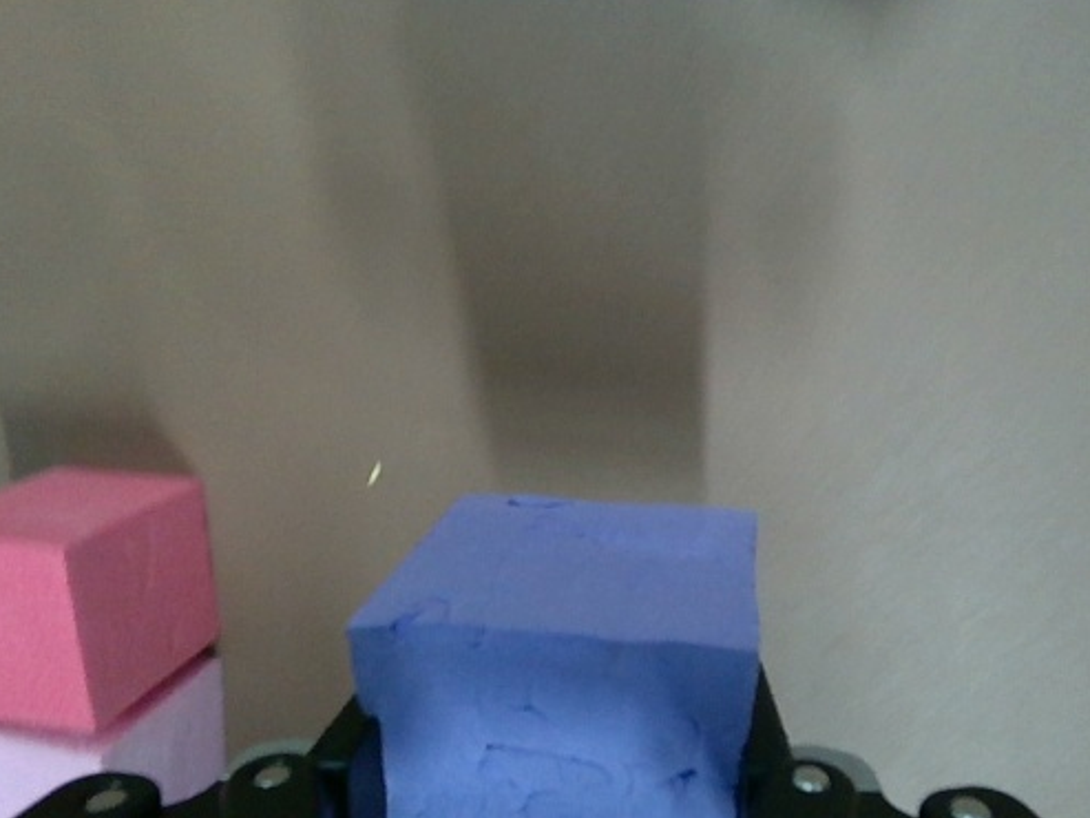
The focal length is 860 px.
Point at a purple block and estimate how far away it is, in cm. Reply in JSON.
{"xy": [556, 659], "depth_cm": 12.1}
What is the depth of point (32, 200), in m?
0.278
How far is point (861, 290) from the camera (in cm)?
23.7
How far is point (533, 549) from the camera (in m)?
0.147
